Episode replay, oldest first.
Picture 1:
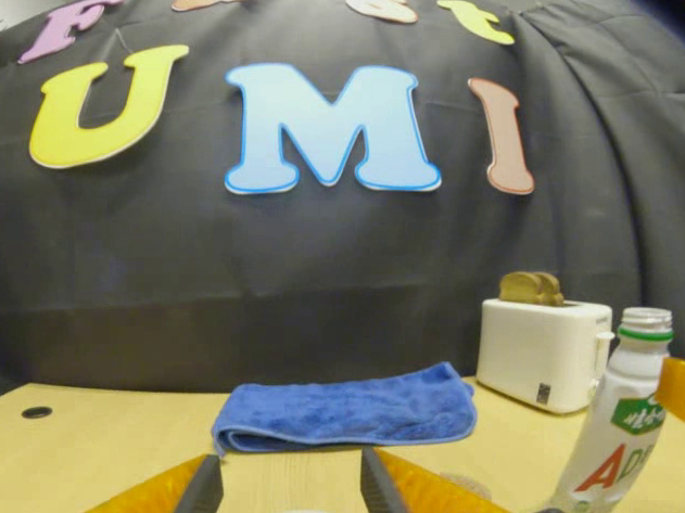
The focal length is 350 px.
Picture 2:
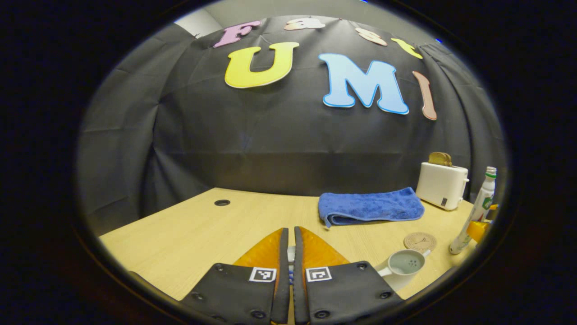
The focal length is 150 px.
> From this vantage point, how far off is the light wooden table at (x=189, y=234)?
around 25.3 centimetres
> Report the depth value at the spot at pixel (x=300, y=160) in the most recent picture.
around 59.1 centimetres
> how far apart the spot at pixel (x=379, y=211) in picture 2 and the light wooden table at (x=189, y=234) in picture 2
around 52.2 centimetres
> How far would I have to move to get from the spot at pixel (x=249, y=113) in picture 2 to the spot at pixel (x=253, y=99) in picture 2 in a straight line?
around 7.7 centimetres
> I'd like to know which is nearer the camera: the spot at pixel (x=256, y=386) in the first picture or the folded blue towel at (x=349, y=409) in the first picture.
the folded blue towel at (x=349, y=409) in the first picture
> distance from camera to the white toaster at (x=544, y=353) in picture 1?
around 43.5 centimetres
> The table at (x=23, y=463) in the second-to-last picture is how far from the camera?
around 21.8 centimetres
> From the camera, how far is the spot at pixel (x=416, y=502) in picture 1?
around 8.7 centimetres
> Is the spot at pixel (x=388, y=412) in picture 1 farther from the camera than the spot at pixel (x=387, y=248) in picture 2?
yes
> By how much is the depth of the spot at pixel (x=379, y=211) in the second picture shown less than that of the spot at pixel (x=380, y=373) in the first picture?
29.5 centimetres
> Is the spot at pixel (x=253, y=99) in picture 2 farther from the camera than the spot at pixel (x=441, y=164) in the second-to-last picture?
no
